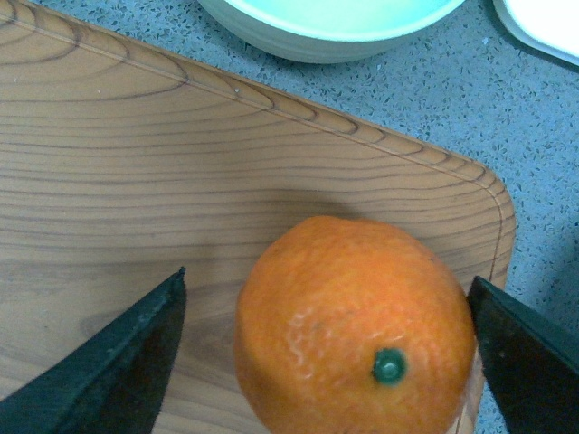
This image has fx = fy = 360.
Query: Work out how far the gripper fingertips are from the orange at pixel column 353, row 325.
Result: 2.2 centimetres
